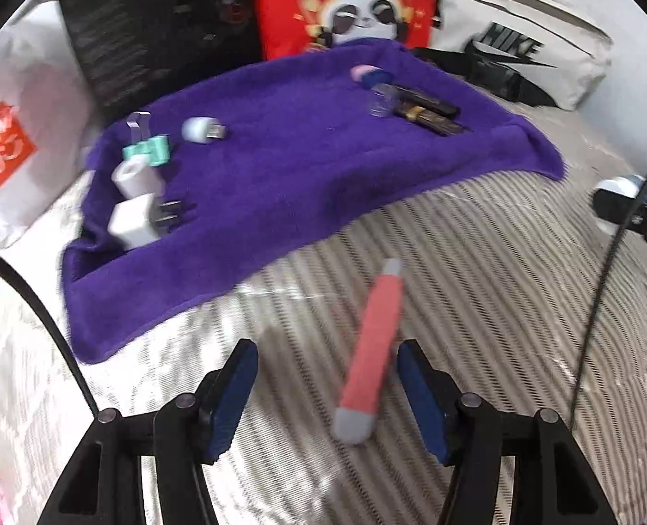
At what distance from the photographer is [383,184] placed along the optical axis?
6.04 inches

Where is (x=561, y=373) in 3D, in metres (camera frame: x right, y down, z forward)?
(0.131, 0.060, 0.106)

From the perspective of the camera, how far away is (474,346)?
0.122 m

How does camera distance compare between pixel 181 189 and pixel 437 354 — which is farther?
pixel 181 189

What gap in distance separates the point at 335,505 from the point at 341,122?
255 mm

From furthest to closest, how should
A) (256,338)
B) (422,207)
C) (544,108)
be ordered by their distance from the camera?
1. (544,108)
2. (422,207)
3. (256,338)

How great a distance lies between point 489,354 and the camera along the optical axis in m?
0.119

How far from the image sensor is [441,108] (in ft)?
0.697

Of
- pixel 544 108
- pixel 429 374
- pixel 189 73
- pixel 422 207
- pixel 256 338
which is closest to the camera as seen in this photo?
pixel 429 374

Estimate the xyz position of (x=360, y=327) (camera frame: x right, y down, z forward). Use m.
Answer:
(0.017, 0.031, 0.132)

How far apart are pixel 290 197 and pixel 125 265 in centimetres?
9.0

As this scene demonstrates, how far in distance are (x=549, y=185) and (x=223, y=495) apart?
30.9 cm

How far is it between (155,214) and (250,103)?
0.533 ft

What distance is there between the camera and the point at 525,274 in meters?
0.139

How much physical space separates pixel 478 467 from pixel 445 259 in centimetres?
11.9

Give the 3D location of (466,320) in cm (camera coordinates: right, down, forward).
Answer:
(7.3, 2.9, 12.9)

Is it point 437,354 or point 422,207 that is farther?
point 422,207

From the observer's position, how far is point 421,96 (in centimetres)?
22.2

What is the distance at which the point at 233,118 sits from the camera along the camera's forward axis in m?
0.233

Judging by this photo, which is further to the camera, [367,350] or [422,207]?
[422,207]

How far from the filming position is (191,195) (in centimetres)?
18.2

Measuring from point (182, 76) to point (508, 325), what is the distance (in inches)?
14.85

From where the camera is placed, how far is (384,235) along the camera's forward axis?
15.9cm
